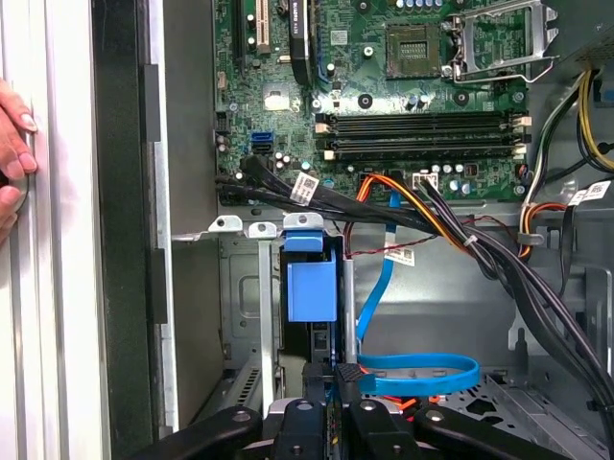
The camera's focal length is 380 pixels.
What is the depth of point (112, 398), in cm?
15.6
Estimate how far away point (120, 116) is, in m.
0.152
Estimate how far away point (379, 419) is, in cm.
10.3
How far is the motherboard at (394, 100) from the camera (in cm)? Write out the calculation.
True size: about 24.5 cm
Edges: (216, 100), (526, 100)
Size in pixels = 526 - 216 = 310 px
Distance = focal length * true size / size in pixels = 380 * 24.5 / 310 = 30.0 cm
